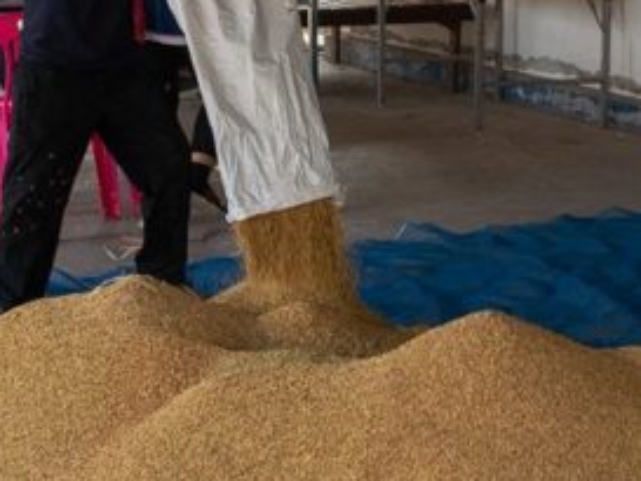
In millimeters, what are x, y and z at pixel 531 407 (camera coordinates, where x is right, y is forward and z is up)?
(384, 3721, -303)

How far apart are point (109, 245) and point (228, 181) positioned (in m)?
1.68

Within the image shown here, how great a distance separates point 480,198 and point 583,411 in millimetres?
3510

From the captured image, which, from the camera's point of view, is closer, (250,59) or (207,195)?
(250,59)

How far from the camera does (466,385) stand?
12.3 ft

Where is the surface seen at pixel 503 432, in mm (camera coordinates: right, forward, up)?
(328, 3663, -344)

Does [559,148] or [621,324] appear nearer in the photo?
[621,324]

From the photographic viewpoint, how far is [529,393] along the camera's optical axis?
3.75m

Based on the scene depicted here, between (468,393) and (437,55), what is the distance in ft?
20.9

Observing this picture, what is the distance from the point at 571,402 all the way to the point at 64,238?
10.4 ft

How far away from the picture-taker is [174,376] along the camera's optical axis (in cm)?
403

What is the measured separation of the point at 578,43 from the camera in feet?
30.1

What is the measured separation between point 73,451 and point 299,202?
1.23 metres

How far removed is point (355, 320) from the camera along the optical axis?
4.82 meters

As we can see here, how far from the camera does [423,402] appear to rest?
373 cm

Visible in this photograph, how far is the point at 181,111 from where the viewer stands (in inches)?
352

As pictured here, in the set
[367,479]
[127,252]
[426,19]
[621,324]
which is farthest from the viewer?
[426,19]

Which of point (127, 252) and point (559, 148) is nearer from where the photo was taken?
point (127, 252)

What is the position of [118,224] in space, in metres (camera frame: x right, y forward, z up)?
(-0.67, 6.84, 0.06)

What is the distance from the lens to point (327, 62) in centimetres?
1104

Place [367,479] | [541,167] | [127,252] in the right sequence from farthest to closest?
[541,167] → [127,252] → [367,479]

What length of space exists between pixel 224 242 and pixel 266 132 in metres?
1.68

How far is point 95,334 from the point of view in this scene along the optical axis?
4159 millimetres
